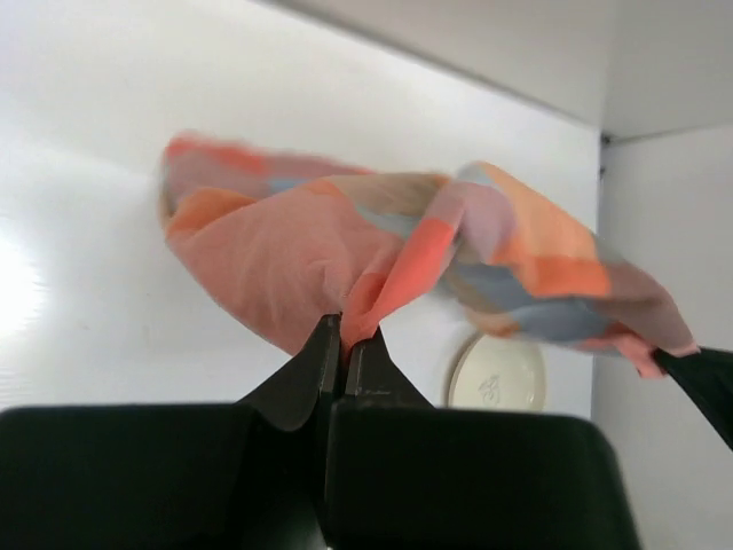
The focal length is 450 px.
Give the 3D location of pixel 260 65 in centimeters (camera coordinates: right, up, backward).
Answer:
(-9.8, 19.7, -41.2)

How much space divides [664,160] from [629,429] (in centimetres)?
47.9

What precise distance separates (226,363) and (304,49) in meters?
0.309

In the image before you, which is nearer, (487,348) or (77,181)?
(77,181)

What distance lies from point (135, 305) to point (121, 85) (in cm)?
17.4

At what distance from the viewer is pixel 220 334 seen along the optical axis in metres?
0.402

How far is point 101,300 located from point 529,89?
593mm

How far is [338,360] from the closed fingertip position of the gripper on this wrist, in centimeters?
4.4

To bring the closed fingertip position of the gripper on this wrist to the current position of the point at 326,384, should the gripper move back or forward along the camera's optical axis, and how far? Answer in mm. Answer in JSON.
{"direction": "back", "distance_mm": 59}

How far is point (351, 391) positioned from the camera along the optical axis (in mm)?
87

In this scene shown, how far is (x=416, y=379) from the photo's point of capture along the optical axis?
1.780 ft

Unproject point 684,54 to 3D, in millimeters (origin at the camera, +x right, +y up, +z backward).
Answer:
(367, 260, -514)

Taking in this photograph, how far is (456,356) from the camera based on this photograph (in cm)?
57.7

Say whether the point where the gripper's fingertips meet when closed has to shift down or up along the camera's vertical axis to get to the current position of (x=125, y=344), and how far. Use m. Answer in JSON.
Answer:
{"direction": "down", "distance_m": 0.036}

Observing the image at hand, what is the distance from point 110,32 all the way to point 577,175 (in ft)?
2.189

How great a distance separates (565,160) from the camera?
0.709 meters

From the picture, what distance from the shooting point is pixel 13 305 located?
1.041 ft

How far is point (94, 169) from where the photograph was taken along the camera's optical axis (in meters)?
0.341

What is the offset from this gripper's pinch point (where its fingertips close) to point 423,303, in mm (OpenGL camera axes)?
(74, -12, -391)

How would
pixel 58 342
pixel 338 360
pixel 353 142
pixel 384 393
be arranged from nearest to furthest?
pixel 384 393, pixel 338 360, pixel 58 342, pixel 353 142

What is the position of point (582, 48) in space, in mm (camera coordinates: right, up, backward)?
(249, 266, -513)

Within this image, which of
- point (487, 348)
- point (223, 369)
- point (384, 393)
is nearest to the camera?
point (384, 393)

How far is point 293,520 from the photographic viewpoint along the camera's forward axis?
0.063 m

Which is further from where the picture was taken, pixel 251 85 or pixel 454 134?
pixel 454 134

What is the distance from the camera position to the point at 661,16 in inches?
17.26

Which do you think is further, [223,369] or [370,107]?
[370,107]
